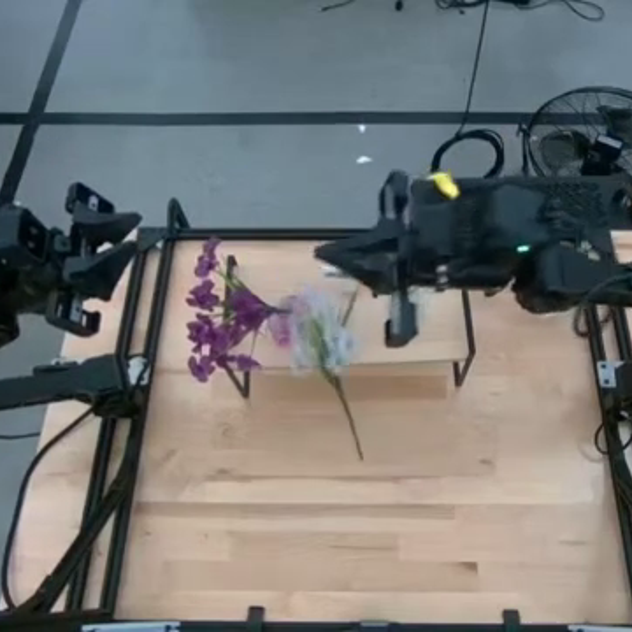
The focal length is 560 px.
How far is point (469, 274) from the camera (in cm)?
50.3
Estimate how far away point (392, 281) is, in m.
0.528
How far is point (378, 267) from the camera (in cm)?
53.3
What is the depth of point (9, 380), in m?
0.852
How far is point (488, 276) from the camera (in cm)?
56.7
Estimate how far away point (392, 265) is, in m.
0.526
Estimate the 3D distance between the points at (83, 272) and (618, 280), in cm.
56.5
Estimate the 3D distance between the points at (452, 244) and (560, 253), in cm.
16.3
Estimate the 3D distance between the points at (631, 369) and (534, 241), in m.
0.513
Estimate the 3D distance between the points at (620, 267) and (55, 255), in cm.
61.1
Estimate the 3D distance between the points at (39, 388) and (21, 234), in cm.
39.1
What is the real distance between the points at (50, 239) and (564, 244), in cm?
55.9
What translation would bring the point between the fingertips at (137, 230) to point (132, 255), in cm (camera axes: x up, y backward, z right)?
-2.6, 0.3, -0.4
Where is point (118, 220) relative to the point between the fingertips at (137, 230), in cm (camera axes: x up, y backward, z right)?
1.3, -1.1, -2.5
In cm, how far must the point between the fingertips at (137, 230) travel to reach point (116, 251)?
3.1
